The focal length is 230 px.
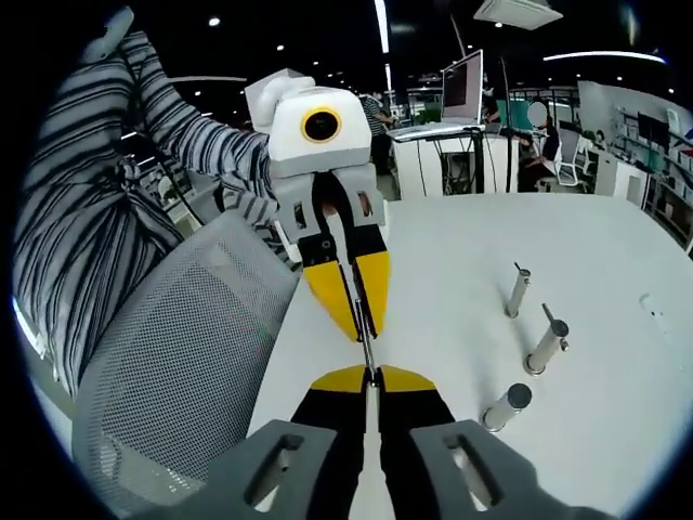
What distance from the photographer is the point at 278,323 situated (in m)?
0.307

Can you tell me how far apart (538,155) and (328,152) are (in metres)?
2.468

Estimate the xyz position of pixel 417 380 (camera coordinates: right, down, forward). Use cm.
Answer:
(2.4, 4.9, 8.8)

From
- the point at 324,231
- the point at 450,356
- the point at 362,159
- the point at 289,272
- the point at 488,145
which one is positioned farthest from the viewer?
the point at 488,145

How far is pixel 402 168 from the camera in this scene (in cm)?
193.3

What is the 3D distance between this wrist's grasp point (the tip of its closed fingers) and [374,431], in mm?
87

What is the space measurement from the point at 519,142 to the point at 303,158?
7.612 ft

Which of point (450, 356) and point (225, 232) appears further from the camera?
point (225, 232)

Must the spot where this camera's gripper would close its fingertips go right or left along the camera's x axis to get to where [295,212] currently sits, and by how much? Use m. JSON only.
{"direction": "left", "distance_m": 0.048}

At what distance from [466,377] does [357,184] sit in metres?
0.196

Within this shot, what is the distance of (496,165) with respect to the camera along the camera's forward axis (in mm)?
1612

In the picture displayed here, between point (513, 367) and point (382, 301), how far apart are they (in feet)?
0.547

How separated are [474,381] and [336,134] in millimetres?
238

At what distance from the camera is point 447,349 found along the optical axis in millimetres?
214

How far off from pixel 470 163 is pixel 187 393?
2.424 m

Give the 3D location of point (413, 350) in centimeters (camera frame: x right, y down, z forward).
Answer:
(5.5, 8.8, 22.3)

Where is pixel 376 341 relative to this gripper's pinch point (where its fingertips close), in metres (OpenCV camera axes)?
(0.013, 0.021, 0.115)

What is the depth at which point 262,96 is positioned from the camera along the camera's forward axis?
0.129m

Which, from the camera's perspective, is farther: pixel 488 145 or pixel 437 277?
pixel 488 145

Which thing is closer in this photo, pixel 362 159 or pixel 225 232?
pixel 362 159

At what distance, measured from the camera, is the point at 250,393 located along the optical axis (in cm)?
22.0

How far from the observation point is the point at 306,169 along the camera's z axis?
160mm

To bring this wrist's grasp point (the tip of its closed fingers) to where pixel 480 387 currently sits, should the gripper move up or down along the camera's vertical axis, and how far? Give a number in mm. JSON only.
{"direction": "down", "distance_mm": 51}

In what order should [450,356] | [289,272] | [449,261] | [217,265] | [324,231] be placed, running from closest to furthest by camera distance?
[324,231] → [450,356] → [217,265] → [449,261] → [289,272]

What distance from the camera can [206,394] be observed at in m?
0.180

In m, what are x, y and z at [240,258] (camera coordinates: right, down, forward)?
(-0.170, -0.010, 0.295)

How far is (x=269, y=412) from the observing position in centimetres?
18.3
